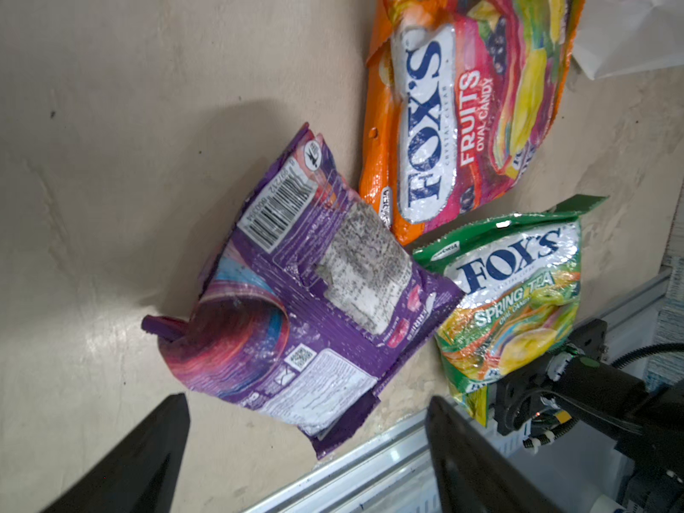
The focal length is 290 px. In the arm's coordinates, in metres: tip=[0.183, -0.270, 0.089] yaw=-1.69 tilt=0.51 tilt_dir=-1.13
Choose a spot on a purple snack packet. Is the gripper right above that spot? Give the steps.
Purple snack packet: at (319, 307)
Where the gripper would land: (271, 351)
Gap right in the image ≈ 0.023 m
Gap up in the image ≈ 0.017 m
Image right, in the arm's axes = (cos(yaw), sin(yaw)) = (cos(-1.69), sin(-1.69)) = (-0.119, -0.993)
Image up, in the arm's axes = (-sin(yaw), cos(yaw)) = (0.993, -0.119)
Move = gap right × image right + gap up × image up = 0.023 × (-0.119, -0.993) + 0.017 × (0.993, -0.119) = (0.014, -0.025) m
New position = tip + move = (0.183, -0.270) + (0.014, -0.025) = (0.197, -0.295) m
Length of the move = √(0.014² + (-0.025)²) = 0.029 m
Lined up (within 0.02 m)? 0.029 ≥ 0.02, so no
